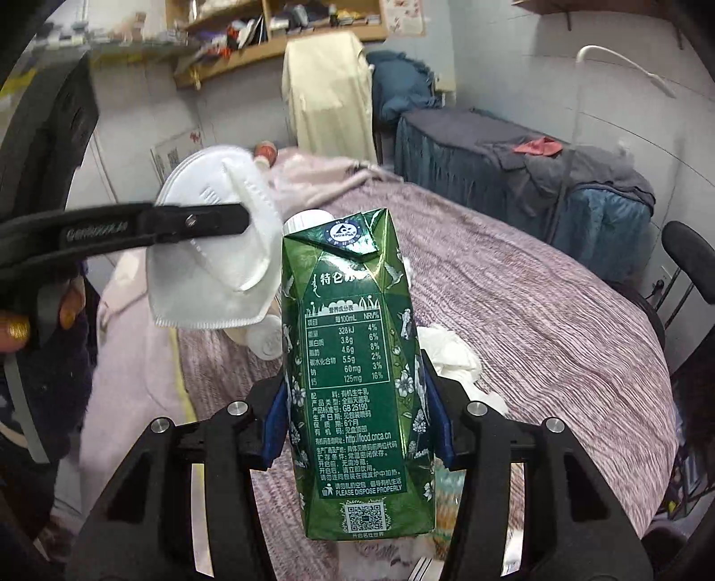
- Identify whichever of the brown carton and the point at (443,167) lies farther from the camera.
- I can't spot any brown carton.
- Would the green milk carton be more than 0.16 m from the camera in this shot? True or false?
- False
